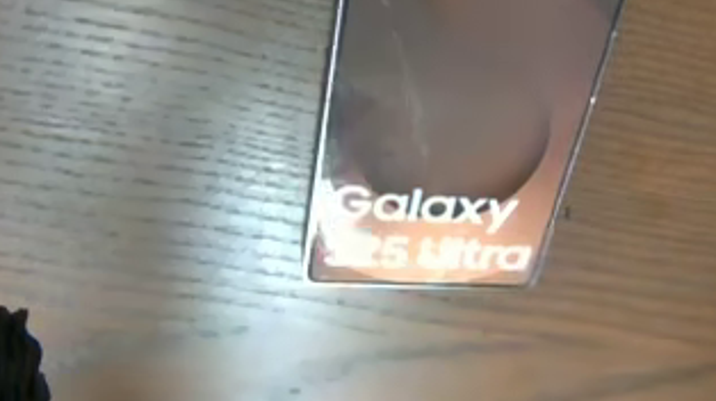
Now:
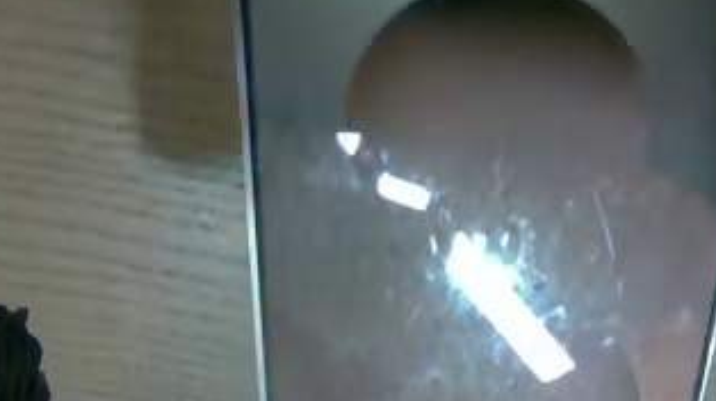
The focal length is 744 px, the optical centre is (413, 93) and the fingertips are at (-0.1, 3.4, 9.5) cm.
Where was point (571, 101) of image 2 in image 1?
out of view
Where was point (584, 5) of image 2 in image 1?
out of view
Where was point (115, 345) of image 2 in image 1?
[211, 109]
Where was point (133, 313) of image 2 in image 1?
[230, 86]
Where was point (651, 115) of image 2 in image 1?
out of view
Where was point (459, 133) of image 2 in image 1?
out of view
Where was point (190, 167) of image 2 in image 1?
out of view
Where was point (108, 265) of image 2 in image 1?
[218, 50]
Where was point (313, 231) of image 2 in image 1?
[376, 31]
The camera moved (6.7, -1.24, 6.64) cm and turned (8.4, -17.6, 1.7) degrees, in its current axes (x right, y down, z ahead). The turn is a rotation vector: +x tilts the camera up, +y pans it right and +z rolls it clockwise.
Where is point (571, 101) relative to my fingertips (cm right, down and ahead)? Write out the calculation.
Match in image 1: out of view, so can't triangulate
Depth ~ 11.8 cm
Right of the camera = (x - centre x) * depth / focal length = (571 - 413) * 11.8 / 744 = 2.5 cm
Down from the camera = (y - centre y) * depth / focal length = (101 - 93) * 11.8 / 744 = 0.1 cm
Offset = (right, down, depth) - fingertips = (2.5, 0.1, 11.8) - (-0.1, 3.4, 9.5) = (2.6, -3.3, 2.3) cm
Is that point where the fingertips would close? no
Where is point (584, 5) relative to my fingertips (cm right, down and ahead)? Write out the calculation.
Match in image 1: out of view, so can't triangulate
Depth ~ 11.2 cm
Right of the camera = (x - centre x) * depth / focal length = (584 - 413) * 11.2 / 744 = 2.6 cm
Down from the camera = (y - centre y) * depth / focal length = (5 - 93) * 11.2 / 744 = -1.3 cm
Offset = (right, down, depth) - fingertips = (2.6, -1.3, 11.2) - (-0.1, 3.4, 9.5) = (2.7, -4.7, 1.7) cm
Is that point where the fingertips would close? no
